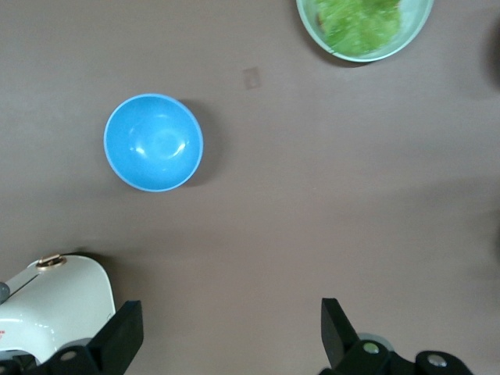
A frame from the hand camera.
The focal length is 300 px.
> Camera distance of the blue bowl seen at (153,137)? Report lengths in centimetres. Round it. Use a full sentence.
From the lens, the blue bowl seen at (153,137) is about 46 cm away.
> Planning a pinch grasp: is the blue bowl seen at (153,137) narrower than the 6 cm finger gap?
No
